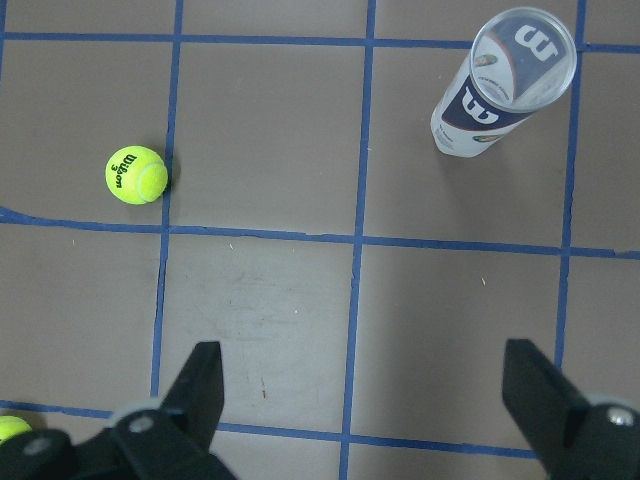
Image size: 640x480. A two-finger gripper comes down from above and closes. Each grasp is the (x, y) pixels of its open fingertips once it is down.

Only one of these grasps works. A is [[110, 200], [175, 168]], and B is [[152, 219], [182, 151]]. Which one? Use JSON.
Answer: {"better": "A", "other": "slips"}

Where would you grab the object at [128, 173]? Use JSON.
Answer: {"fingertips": [[129, 212], [150, 140]]}

